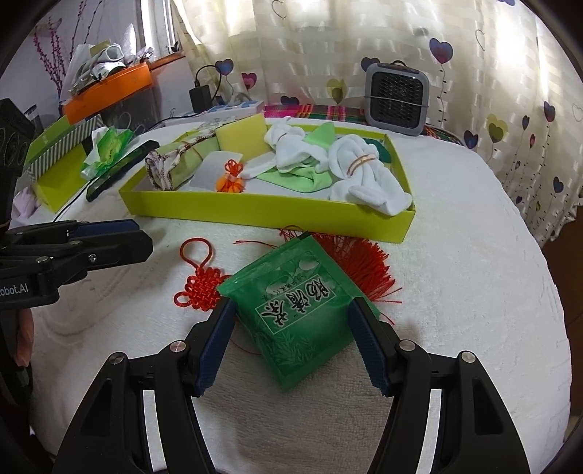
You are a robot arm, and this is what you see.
depth reading for the surface at column 317, row 404: 9 centimeters.
sensor-to-surface at column 312, row 108 distance: 46 centimeters.
the surface at column 479, row 273 camera depth: 14 centimeters.
camera-to-surface at column 312, row 319 distance: 12 centimeters.
the surface at column 265, row 414 distance from viewpoint: 9 centimeters.
